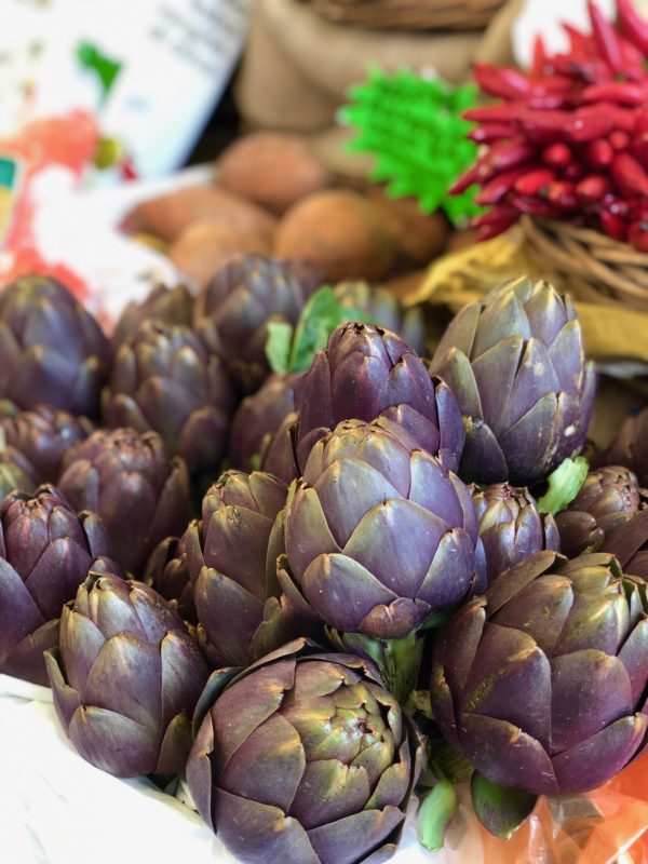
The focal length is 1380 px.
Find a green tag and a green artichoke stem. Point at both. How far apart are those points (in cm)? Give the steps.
Green tag: pixel (416, 137), depth ≈ 100.0 cm
Green artichoke stem: pixel (402, 664), depth ≈ 56.0 cm
Offset in the image plane ≈ 30.9 cm
Depth offset = 100.0 - 56.0 = 44.0 cm
Straight-line distance = √(offset in the image plane² + depth offset²) = √(30.9² + 44.0²) = 53.8 cm
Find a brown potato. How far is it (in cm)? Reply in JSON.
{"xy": [197, 211], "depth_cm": 116.5}
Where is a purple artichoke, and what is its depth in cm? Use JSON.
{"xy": [379, 532], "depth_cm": 53.1}
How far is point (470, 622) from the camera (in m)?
0.545
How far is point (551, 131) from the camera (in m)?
0.816
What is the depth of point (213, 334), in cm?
75.9
